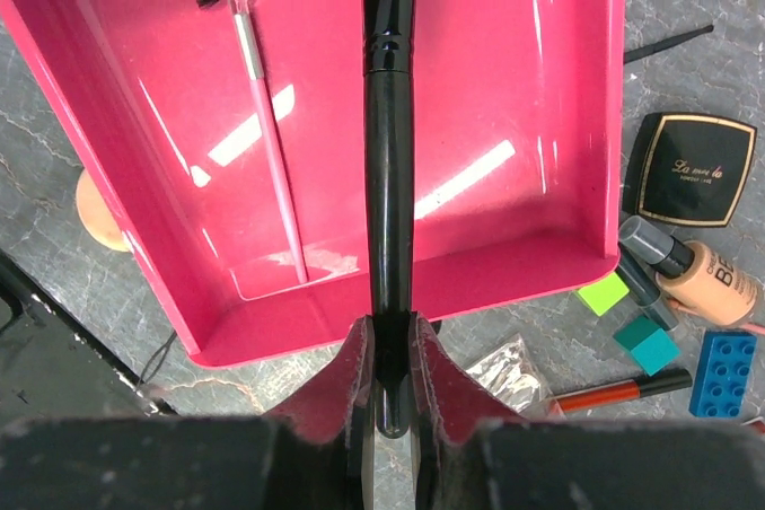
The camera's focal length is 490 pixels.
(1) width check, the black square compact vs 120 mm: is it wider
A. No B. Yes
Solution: A
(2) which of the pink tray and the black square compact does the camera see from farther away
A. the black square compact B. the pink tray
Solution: A
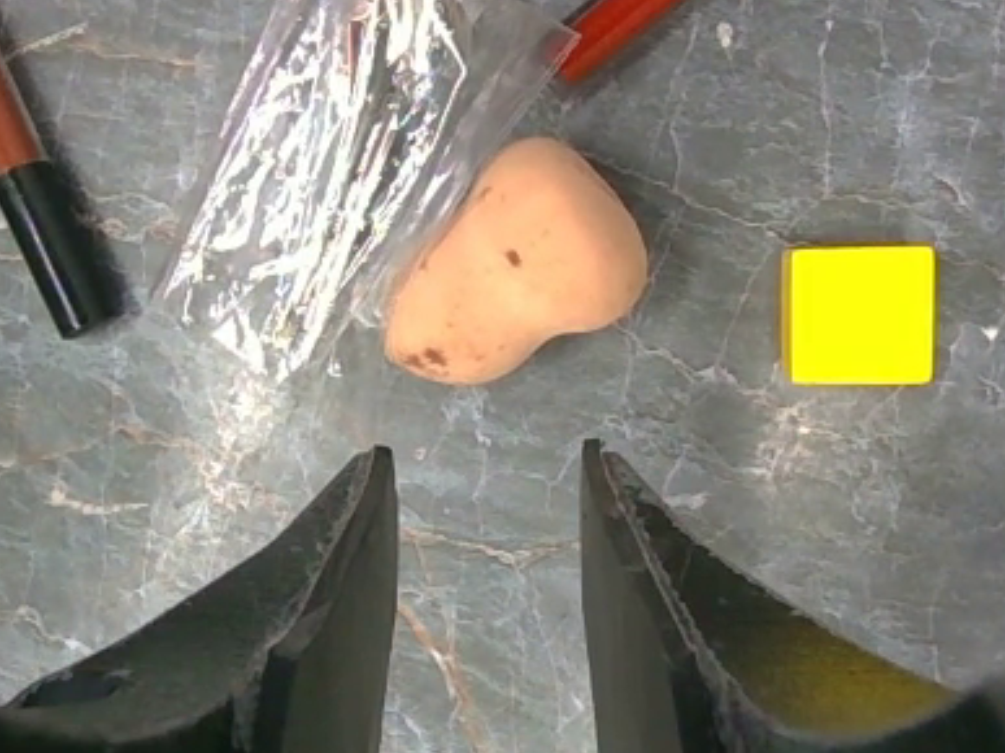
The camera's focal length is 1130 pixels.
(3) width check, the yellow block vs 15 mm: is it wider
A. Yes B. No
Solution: A
